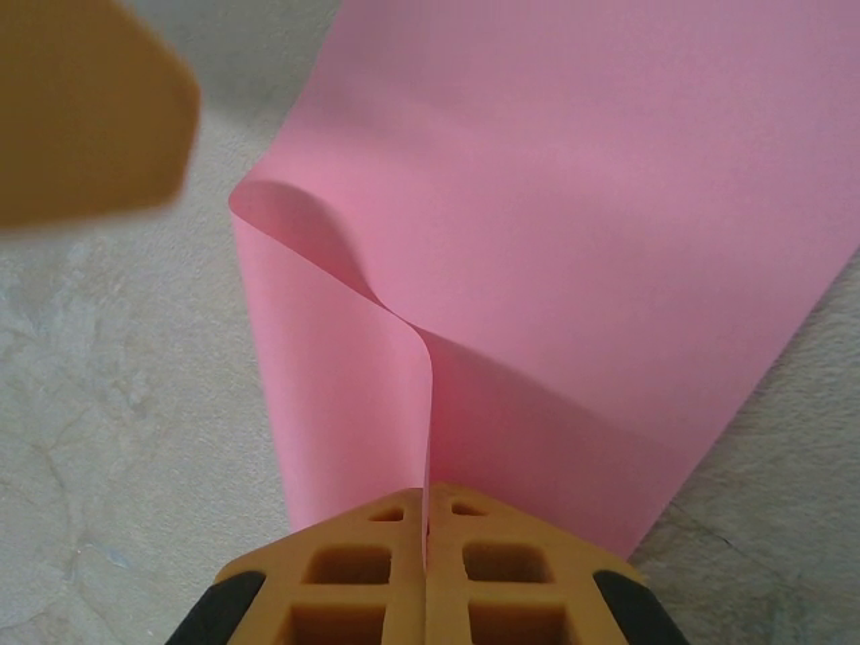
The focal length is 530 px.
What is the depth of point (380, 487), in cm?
10.1
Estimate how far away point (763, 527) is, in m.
0.073
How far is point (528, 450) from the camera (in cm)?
8.8
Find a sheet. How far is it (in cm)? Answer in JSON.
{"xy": [605, 229], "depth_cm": 8.3}
